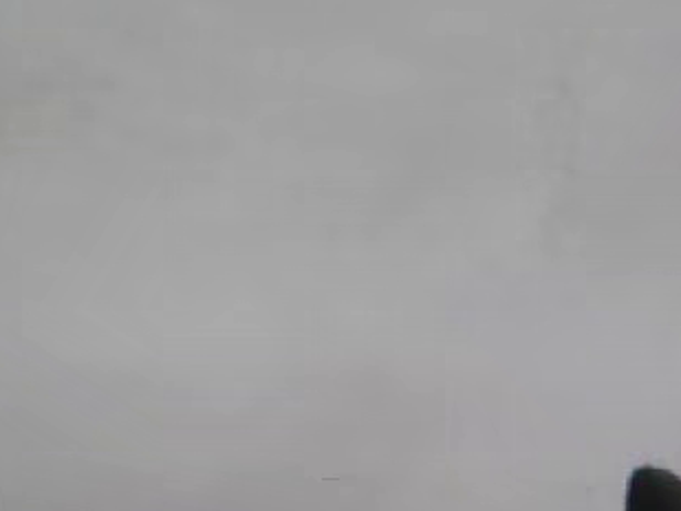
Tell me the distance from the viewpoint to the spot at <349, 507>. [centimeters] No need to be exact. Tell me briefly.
The distance between the lens and the spot at <349, 507> is 37 centimeters.

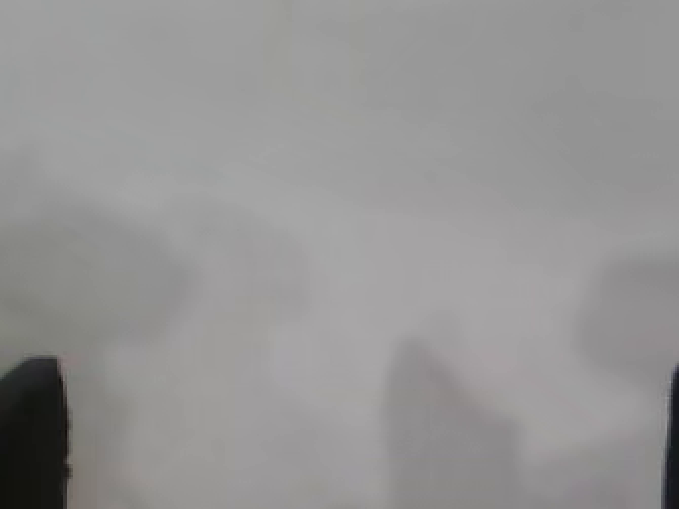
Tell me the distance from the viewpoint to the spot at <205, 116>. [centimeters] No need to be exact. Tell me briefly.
The distance between the lens and the spot at <205, 116> is 28 centimeters.

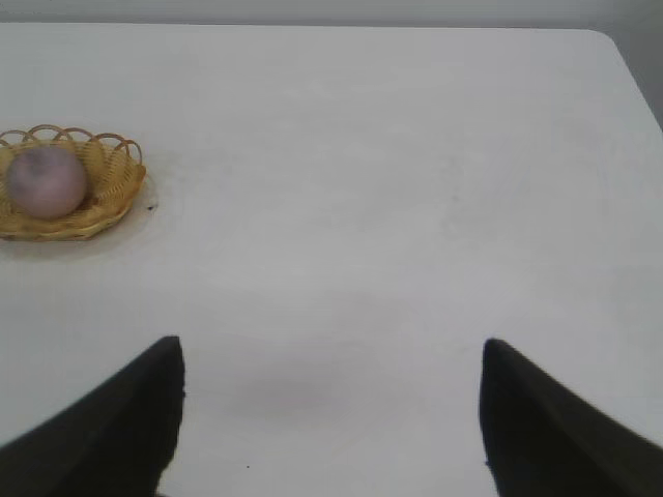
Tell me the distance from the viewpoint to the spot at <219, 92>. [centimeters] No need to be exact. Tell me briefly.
The distance between the lens and the spot at <219, 92> is 57 centimeters.

